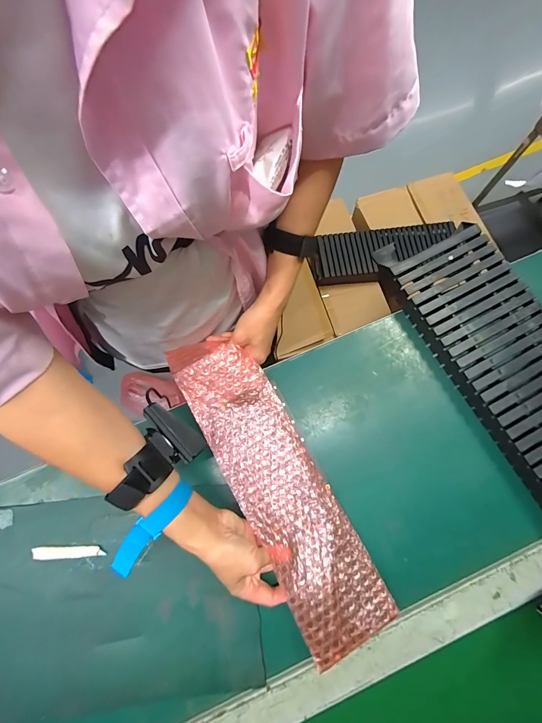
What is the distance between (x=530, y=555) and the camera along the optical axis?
0.35m

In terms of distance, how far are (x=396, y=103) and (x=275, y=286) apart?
19.1 centimetres

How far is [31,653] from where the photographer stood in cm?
33.5

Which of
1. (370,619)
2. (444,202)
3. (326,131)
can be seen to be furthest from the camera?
(444,202)

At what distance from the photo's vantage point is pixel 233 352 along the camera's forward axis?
391 millimetres

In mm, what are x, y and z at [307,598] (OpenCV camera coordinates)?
(36, 235, 325)

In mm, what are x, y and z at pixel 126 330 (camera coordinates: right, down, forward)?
(-167, -35, 380)

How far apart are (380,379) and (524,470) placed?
0.598ft

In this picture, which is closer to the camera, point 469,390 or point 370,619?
point 370,619

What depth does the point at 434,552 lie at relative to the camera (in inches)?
14.32

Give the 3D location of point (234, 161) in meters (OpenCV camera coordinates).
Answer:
(-0.021, -0.113, 0.185)

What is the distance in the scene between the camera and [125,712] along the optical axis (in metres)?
0.32

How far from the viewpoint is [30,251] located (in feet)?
0.57

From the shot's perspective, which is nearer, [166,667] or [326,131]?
[326,131]

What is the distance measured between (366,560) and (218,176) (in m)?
0.38

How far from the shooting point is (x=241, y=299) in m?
0.42

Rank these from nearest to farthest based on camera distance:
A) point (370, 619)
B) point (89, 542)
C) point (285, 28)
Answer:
point (285, 28) < point (370, 619) < point (89, 542)

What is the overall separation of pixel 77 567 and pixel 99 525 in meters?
0.04

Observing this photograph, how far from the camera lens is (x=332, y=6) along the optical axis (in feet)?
0.56

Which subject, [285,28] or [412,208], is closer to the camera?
[285,28]

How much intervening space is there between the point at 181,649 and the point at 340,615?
0.17m

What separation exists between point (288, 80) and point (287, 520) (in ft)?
1.23

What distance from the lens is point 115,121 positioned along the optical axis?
163 mm
